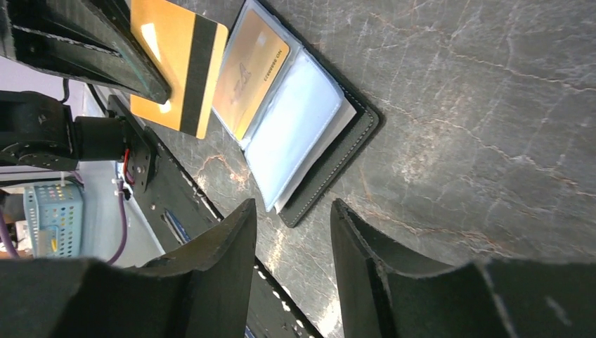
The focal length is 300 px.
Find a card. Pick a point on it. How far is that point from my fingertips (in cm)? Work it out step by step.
Where the fingertips would meet: at (293, 204), depth ~ 15.0 cm
Card: at (257, 54), depth ~ 22.2 cm
Ahead = object depth - fingertip depth = 22.2 - 15.0 = 7.2 cm
Right of the fingertips ~ -2.7 cm
Down from the fingertips ~ -10.1 cm
Distance = sqrt(ahead**2 + right**2 + down**2) = sqrt(7.2**2 + (-2.7)**2 + (-10.1)**2) = 12.7 cm
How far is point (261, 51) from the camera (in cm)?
21.9
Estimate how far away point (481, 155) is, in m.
0.136
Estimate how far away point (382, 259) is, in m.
0.076
